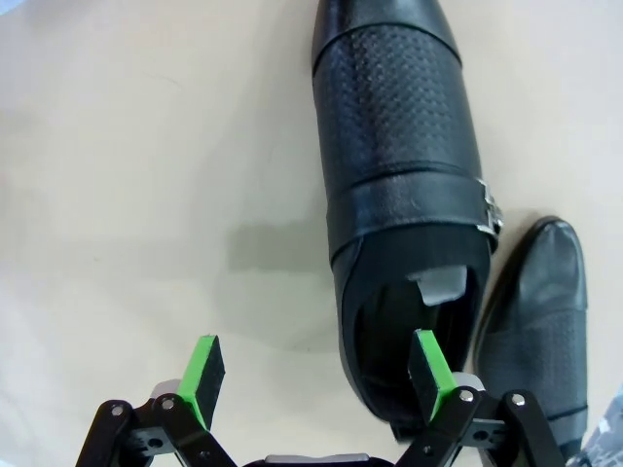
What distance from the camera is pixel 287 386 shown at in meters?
0.267

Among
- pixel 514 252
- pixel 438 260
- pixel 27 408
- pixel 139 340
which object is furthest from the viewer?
pixel 27 408

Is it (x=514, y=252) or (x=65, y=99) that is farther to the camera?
(x=514, y=252)

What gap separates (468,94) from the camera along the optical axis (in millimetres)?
195

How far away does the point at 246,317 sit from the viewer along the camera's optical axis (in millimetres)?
244

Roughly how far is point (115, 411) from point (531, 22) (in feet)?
0.994

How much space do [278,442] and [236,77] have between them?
30.3cm

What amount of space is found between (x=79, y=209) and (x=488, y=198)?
25.5 cm

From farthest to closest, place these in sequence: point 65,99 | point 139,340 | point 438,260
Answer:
1. point 139,340
2. point 65,99
3. point 438,260

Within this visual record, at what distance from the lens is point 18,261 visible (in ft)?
0.746

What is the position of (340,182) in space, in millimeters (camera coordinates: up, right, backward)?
(25, 12, -150)

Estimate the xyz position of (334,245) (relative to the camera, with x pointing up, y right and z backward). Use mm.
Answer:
(-2, 10, -149)

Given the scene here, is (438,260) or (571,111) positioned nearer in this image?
(438,260)

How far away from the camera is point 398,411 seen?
15.3 centimetres

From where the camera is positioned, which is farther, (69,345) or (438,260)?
(69,345)

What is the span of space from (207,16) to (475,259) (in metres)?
0.198

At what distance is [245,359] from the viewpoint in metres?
0.257

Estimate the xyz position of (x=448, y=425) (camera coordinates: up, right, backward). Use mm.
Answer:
(-50, 37, -80)

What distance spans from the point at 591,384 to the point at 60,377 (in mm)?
574

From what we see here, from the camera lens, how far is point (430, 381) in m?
0.105

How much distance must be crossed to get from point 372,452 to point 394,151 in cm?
29.6

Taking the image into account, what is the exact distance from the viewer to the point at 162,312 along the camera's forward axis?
24.3cm

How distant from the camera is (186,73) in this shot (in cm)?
18.9
